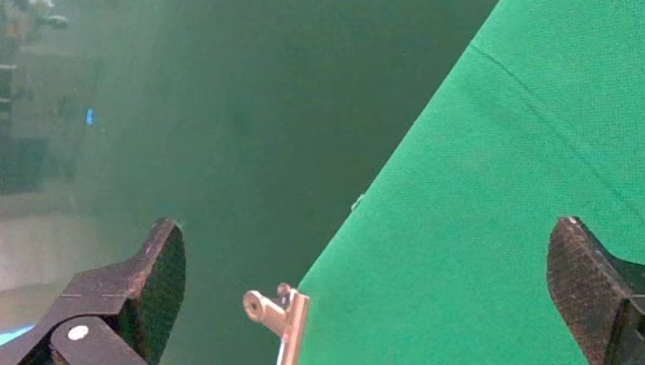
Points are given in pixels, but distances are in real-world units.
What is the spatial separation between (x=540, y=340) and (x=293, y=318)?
0.690ft

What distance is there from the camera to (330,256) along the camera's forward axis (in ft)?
1.347

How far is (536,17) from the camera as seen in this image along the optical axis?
275 millimetres

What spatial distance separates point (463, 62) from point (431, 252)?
4.37 inches

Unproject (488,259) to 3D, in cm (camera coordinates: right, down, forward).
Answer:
(9.0, 4.2, 30.5)

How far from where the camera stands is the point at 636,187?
9.54 inches

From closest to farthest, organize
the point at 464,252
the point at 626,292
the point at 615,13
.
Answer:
the point at 626,292 < the point at 615,13 < the point at 464,252

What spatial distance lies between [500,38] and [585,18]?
0.046 m

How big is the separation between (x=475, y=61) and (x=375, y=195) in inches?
4.33

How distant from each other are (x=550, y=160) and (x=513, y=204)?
3.1 cm

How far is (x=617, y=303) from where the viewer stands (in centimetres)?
11.6

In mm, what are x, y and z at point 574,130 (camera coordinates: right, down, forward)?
(117, -24, 262)

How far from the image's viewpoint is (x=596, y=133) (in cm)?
25.4

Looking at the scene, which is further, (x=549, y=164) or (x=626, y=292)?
(x=549, y=164)

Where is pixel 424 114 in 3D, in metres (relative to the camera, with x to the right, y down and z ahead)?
(0.060, -0.040, 0.335)

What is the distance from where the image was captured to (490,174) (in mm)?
299

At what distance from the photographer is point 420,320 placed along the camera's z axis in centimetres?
34.7

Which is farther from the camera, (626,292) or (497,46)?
(497,46)

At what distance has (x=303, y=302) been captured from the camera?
0.434 metres

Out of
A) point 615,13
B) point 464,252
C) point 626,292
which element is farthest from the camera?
point 464,252

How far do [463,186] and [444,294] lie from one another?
66 mm

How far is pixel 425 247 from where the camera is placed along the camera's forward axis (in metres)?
0.338

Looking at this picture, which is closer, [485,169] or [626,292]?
[626,292]
